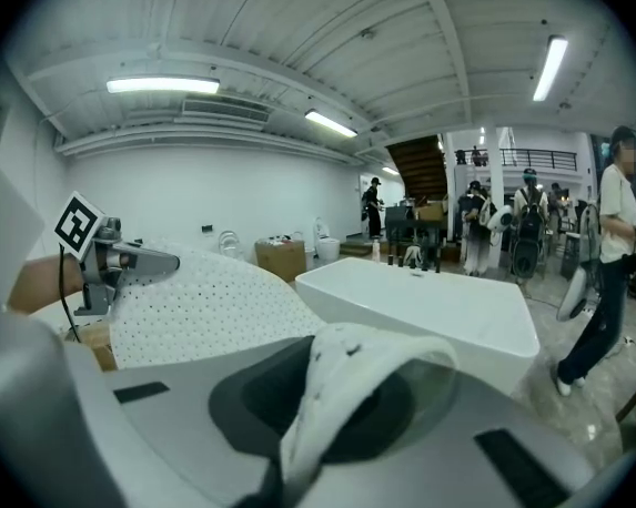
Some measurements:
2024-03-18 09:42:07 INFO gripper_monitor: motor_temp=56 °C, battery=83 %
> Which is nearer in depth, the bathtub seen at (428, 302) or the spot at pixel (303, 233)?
bathtub seen at (428, 302)
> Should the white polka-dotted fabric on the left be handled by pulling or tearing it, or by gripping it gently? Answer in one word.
Gently
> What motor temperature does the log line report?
The log line reports a motor temperature of 56 °C.
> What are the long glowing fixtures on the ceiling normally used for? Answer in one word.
Lighting
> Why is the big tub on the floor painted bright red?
The big tub isn't red; it's white.
